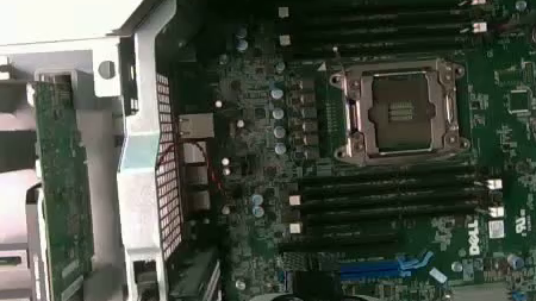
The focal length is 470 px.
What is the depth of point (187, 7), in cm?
25.6
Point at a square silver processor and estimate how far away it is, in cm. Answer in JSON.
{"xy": [400, 112], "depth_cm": 35.3}
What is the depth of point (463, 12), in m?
0.351
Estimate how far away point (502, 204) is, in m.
0.350
